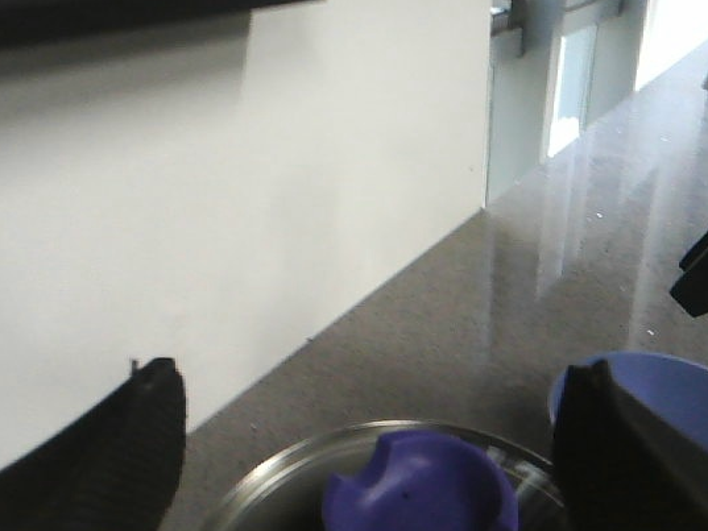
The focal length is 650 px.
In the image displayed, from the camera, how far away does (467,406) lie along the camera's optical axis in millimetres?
523

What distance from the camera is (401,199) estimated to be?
0.669 meters

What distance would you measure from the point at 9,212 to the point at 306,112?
0.774ft

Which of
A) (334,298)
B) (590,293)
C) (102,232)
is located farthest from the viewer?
(590,293)

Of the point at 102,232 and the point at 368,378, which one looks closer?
the point at 102,232

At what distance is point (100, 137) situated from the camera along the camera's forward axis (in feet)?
1.214

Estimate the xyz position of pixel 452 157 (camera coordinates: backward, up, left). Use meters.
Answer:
(-0.740, 0.125, -0.114)

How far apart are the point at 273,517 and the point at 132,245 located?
0.212 metres

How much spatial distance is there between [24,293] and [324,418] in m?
0.241

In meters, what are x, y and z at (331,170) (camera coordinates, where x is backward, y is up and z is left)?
(-0.555, 0.082, 0.019)

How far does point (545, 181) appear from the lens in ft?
3.021

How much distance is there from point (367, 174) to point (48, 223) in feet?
1.008

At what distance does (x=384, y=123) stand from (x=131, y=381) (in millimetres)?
526

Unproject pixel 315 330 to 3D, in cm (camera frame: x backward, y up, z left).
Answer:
(-60.9, -6.0, 3.5)

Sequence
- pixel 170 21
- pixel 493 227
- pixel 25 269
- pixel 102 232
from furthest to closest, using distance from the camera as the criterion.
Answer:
pixel 493 227 > pixel 102 232 > pixel 25 269 > pixel 170 21

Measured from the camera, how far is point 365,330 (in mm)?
615

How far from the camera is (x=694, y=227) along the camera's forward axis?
0.786 meters

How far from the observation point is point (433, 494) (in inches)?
8.49

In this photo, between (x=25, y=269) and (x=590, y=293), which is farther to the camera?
(x=590, y=293)

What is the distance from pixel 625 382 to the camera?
1.543ft

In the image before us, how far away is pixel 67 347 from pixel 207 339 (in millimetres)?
114

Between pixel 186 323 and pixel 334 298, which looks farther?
pixel 334 298

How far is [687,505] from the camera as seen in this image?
75mm
